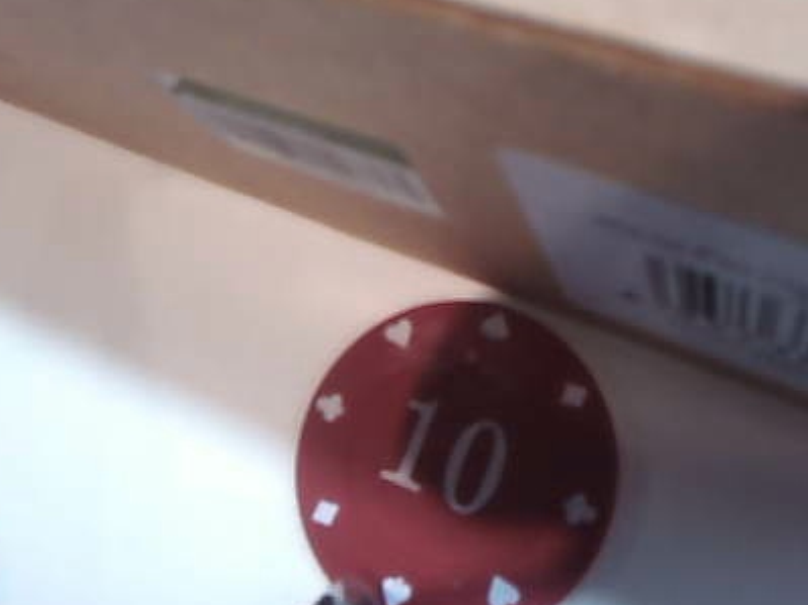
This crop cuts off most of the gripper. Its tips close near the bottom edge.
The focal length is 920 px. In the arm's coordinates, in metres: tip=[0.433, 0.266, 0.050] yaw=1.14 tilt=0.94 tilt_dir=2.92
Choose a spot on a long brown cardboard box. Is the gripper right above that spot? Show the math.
Long brown cardboard box: at (381, 83)
Spot straight below the gripper: (385, 599)
Error right in the picture ≈ 0.018 m
Error up in the picture ≈ 0.035 m
Picture right, in the arm's axes = (cos(yaw), sin(yaw)) = (cos(1.14), sin(1.14)) = (0.418, 0.909)
Picture up, in the arm's axes = (-sin(yaw), cos(yaw)) = (-0.909, 0.418)
Move = error right × picture right + error up × picture up = 0.018 × (0.418, 0.909) + 0.035 × (-0.909, 0.418) = (-0.024, 0.031) m
Goal = tip + move = (0.433, 0.266) + (-0.024, 0.031) = (0.409, 0.297) m
Length of the move = √((-0.024)² + 0.031²) = 0.039 m
Lined up (within 0.02 m)? 0.039 ≥ 0.02, so no
